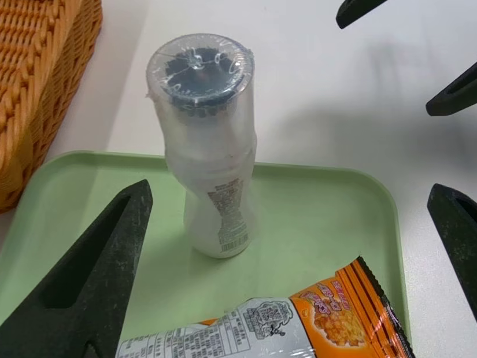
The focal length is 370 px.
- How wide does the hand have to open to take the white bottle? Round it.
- 4 centimeters
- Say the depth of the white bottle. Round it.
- 16 centimeters
